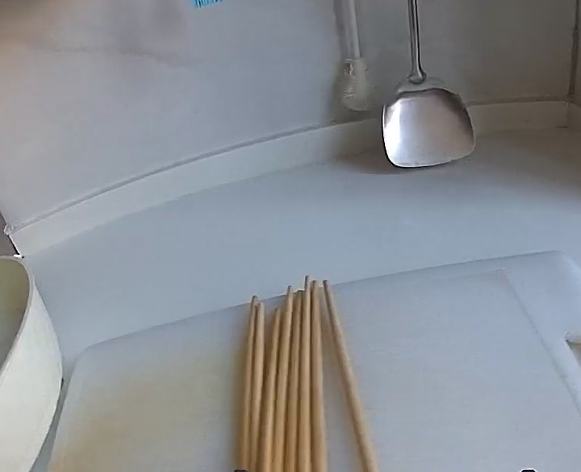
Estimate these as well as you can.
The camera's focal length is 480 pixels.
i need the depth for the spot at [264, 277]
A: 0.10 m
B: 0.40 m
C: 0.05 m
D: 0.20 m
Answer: B: 0.40 m
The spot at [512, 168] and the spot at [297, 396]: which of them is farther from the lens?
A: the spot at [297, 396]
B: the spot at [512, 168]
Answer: B: the spot at [512, 168]
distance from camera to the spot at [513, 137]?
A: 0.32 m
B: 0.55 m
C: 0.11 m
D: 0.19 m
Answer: B: 0.55 m
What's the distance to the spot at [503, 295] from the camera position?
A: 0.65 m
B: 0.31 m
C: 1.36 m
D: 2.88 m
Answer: B: 0.31 m
